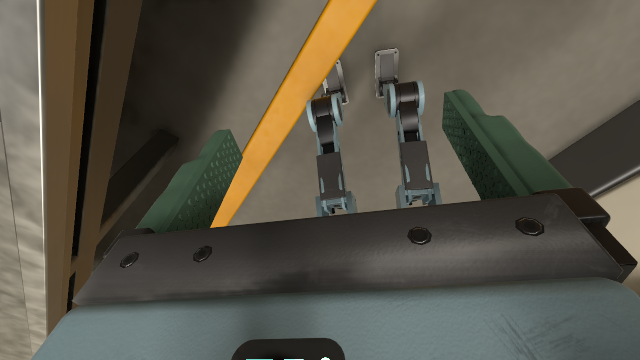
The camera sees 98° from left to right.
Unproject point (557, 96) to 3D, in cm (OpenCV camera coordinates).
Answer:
(100.2, -35.2, 118.2)

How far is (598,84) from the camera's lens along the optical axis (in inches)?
44.90

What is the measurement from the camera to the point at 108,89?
1.794 ft

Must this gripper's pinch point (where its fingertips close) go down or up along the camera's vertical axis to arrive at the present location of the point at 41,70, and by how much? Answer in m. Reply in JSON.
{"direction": "up", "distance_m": 0.089}

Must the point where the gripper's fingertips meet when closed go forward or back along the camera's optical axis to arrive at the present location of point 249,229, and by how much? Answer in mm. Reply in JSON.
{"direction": "back", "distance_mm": 79}

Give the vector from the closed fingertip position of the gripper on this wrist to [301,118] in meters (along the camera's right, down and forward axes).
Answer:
(-0.094, -0.263, 1.172)

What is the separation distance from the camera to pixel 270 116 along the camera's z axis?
904 millimetres

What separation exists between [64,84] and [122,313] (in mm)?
416

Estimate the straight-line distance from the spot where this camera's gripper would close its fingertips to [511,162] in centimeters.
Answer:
8.5

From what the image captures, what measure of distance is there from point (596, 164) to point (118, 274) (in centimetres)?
165.2

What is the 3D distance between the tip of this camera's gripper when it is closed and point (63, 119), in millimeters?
417

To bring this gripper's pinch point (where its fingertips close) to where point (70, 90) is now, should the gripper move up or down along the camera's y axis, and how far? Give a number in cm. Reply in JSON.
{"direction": "up", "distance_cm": 8.6}

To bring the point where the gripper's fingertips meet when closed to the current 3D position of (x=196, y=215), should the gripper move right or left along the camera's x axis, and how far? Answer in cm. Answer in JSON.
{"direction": "left", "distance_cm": 5.8}

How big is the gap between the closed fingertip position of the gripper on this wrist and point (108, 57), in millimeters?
545

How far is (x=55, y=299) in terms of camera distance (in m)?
0.712

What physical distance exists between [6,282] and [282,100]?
0.871 metres

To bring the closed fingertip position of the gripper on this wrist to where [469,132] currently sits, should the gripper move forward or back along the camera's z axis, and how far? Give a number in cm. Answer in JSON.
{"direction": "back", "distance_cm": 4.3}

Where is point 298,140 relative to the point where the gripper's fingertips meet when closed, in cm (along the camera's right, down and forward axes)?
(-11.5, -17.0, 125.1)

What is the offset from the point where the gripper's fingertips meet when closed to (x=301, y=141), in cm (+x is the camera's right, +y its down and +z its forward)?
(-10.0, -16.5, 125.3)

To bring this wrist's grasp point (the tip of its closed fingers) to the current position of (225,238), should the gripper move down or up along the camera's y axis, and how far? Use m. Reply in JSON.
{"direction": "down", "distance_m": 0.042}
